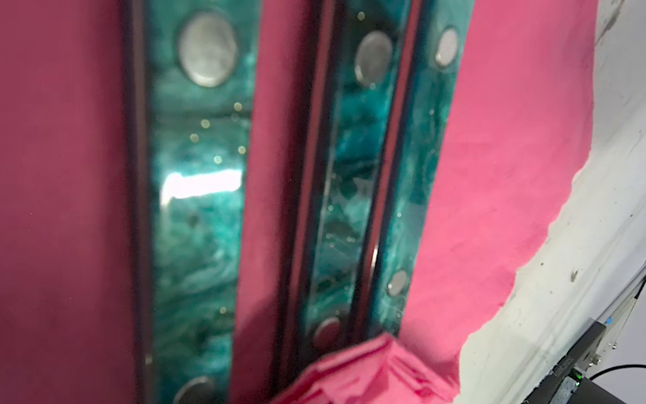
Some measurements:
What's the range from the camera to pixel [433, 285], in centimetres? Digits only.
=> 11.8
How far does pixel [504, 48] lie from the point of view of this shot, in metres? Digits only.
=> 0.097
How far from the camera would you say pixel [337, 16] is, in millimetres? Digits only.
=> 56
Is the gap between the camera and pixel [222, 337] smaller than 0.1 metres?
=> yes
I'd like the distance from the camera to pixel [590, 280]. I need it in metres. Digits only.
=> 0.301
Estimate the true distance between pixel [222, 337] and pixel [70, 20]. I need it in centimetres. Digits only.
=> 4.1
